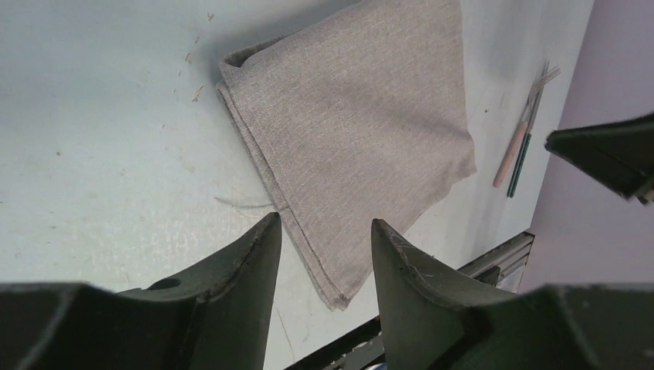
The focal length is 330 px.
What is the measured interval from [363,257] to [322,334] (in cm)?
8.9

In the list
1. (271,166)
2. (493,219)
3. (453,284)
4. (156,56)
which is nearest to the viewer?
(453,284)

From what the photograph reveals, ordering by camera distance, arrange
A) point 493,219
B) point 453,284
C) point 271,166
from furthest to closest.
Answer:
point 493,219 > point 271,166 > point 453,284

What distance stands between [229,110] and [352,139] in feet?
0.372

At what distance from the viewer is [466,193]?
0.476 meters

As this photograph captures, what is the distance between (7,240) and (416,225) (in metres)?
0.361

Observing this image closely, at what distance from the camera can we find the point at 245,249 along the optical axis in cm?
10.1

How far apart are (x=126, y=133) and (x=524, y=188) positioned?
688mm

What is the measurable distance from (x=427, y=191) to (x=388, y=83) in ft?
0.491

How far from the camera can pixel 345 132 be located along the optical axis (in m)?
0.279

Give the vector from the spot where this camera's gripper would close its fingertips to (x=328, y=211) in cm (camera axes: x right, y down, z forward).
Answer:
(0.1, 0.4, 14.4)

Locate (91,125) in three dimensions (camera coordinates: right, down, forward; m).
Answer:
(-0.118, -0.030, 0.163)

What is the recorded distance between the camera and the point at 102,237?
0.179m

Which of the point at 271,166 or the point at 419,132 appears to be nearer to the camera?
the point at 271,166

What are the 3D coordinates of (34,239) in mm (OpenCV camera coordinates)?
(-144, 26, 160)

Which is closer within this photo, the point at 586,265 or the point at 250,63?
the point at 250,63

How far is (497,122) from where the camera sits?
18.94 inches

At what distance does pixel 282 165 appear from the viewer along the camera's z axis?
9.71 inches

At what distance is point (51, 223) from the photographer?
0.533 feet

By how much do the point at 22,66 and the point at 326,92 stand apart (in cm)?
17.3

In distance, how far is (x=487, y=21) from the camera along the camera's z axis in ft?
1.265

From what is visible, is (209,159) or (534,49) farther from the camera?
(534,49)

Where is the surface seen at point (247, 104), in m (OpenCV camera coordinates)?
(-0.050, -0.050, 0.203)

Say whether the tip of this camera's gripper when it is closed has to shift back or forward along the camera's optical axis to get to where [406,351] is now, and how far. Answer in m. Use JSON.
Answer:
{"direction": "back", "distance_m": 0.069}

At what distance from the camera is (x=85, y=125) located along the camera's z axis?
0.529 ft

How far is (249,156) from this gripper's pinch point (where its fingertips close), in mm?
101

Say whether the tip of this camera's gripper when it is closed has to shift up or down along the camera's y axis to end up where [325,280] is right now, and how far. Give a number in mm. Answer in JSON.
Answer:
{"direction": "down", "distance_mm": 72}
